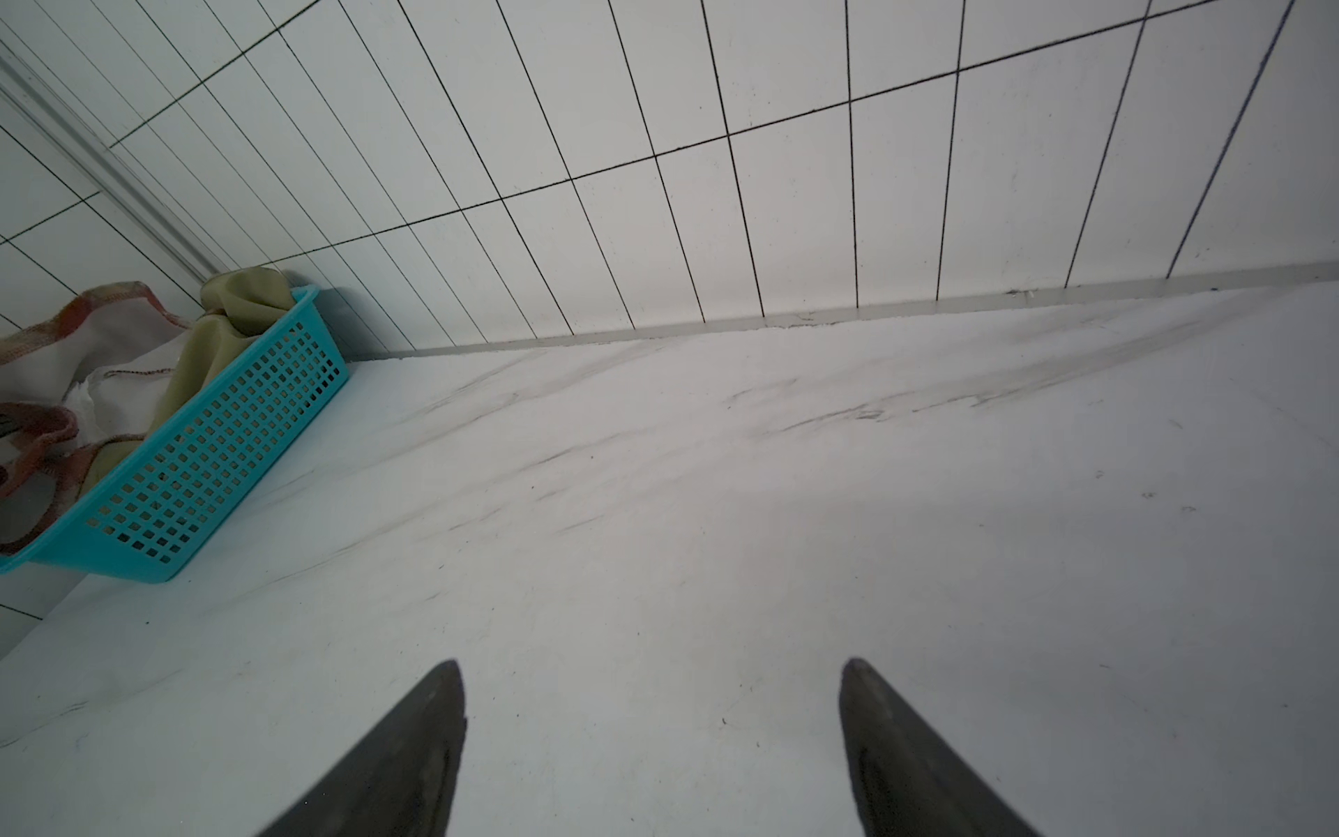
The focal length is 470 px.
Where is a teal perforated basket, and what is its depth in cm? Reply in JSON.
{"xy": [146, 518], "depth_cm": 42.8}
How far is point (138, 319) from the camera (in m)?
0.59
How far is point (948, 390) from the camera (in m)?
0.30
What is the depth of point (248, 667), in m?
0.35
